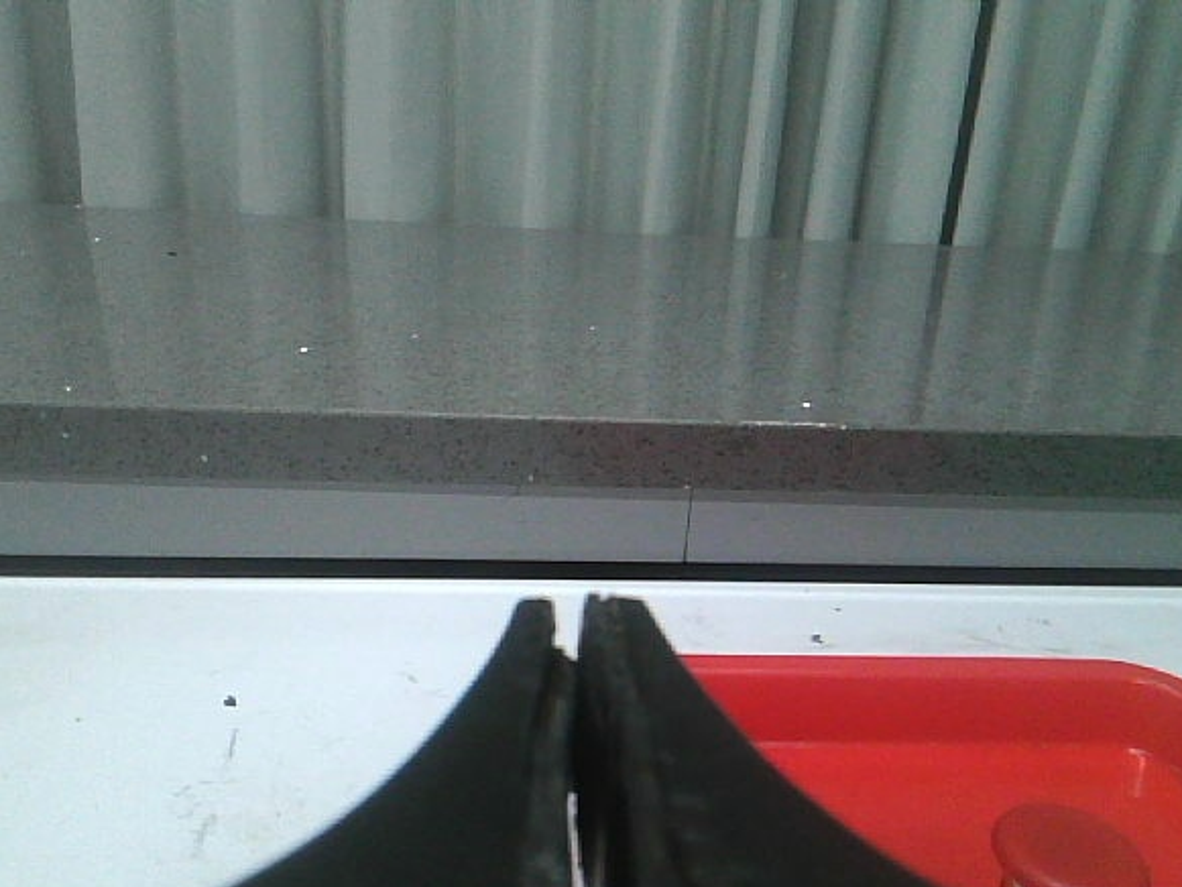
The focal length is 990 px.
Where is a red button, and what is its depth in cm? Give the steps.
Pixel: (1075, 869)
Edges: (1003, 866), (1146, 866)
Span in pixels = 1146 − 1003 = 143 px
Physical span ≈ 3.6 cm
Depth = focal length × physical span ÷ span in pixels = 990 × 3.6 ÷ 143 = 24.9 cm
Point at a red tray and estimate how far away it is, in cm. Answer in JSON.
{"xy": [916, 747], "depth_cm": 42.4}
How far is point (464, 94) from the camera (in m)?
1.10
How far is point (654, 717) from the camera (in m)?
0.09
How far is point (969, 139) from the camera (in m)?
1.13
